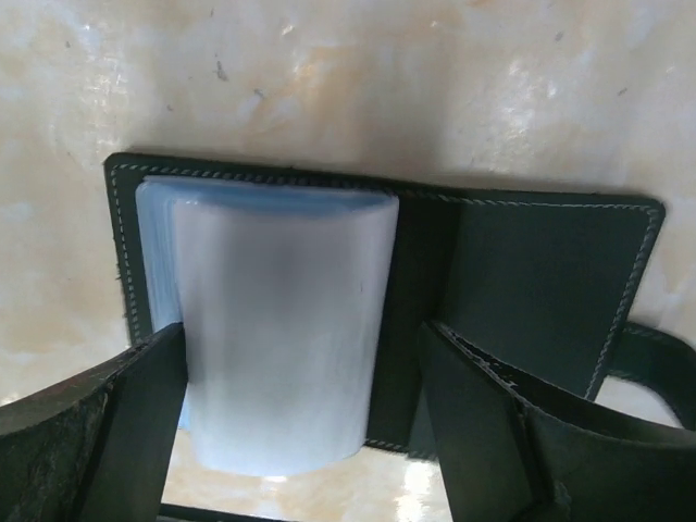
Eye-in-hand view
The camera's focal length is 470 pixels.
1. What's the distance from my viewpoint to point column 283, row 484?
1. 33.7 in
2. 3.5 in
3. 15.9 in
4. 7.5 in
4
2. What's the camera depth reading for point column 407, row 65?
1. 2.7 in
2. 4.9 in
2
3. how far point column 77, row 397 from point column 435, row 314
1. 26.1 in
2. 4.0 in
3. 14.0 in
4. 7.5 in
2
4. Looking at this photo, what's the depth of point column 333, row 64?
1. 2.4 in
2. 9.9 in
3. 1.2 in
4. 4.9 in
4
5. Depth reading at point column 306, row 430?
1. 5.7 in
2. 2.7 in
1
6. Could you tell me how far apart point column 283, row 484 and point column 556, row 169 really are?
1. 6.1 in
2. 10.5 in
1
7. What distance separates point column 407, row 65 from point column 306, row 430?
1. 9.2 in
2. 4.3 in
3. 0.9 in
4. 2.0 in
2
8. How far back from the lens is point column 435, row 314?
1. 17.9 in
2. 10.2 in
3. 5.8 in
3
